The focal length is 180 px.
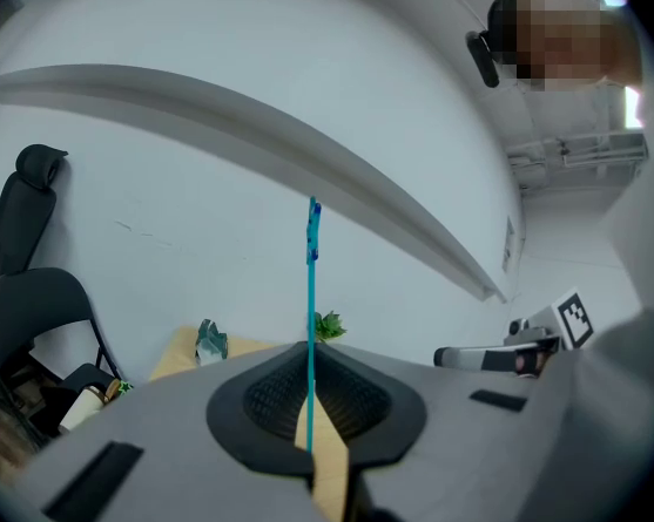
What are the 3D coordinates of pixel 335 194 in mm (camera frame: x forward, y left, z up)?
(703, -37, 276)

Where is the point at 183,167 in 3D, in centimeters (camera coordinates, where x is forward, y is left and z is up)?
(44.8, 48.2, 32.2)

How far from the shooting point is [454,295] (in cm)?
124.5

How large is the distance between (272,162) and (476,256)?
4.345 feet

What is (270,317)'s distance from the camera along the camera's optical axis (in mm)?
650

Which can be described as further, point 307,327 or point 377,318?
point 377,318

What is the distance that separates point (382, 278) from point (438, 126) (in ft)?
2.99

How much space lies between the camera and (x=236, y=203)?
547 mm

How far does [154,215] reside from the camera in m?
0.43

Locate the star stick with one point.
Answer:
[311, 295]

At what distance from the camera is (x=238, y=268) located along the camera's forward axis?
57.9 cm

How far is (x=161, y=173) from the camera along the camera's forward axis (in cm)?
41.5

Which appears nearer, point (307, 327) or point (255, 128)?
point (255, 128)

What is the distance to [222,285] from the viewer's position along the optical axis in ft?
1.84

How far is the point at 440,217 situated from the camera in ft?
2.56

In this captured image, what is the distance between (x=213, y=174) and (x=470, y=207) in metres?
1.37

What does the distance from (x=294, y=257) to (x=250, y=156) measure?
1.342 ft
